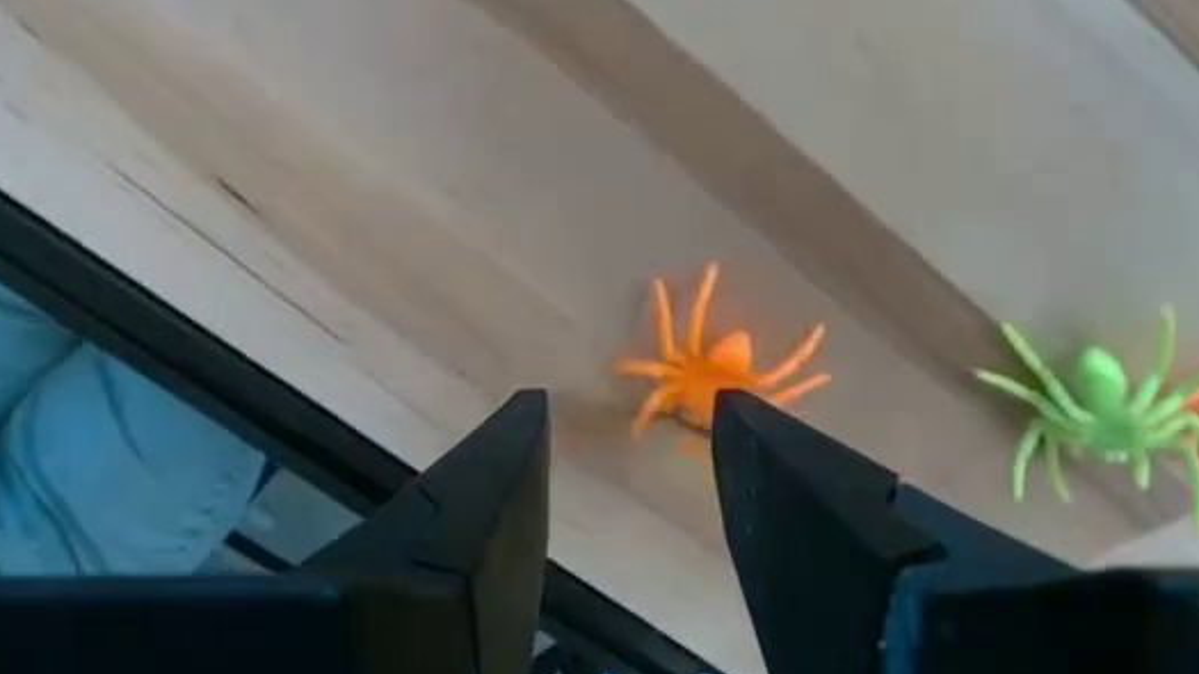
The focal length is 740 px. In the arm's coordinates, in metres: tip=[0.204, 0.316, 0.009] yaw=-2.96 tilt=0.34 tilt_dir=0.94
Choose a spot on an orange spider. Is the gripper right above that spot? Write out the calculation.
Orange spider: at (715, 366)
Where the gripper would land: (658, 361)
Gap right in the picture ≈ 0.009 m
Gap up in the picture ≈ 0.001 m
Picture right, in the arm's axes = (cos(yaw), sin(yaw)) = (cos(-2.96), sin(-2.96)) = (-0.984, -0.181)
Picture up, in the arm's axes = (-sin(yaw), cos(yaw)) = (0.181, -0.984)
Move = gap right * picture right + gap up * picture up = 0.009 * (-0.984, -0.181) + 0.001 * (0.181, -0.984) = (-0.009, -0.003) m
Goal = tip + move = (0.204, 0.316) + (-0.009, -0.003) = (0.195, 0.313) m
Distance to move = sqrt((-0.009)^2 + (-0.003)^2) = 0.009 m
Lined up (within 0.02 m)? 0.009 < 0.02, so yes
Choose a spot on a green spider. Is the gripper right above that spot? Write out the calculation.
Green spider: at (1106, 412)
Where the gripper would land: (658, 361)
Gap right in the picture ≈ 0.066 m
Gap up in the picture ≈ 0.002 m
Picture right, in the arm's axes = (cos(yaw), sin(yaw)) = (cos(-2.96), sin(-2.96)) = (-0.984, -0.181)
Picture up, in the arm's axes = (-sin(yaw), cos(yaw)) = (0.181, -0.984)
Move = gap right * picture right + gap up * picture up = 0.066 * (-0.984, -0.181) + 0.002 * (0.181, -0.984) = (-0.065, -0.014) m
Goal = tip + move = (0.204, 0.316) + (-0.065, -0.014) = (0.139, 0.302) m
Distance to move = sqrt((-0.065)^2 + (-0.014)^2) = 0.066 m
Lined up (within 0.02 m)? 0.066 >= 0.02, so no
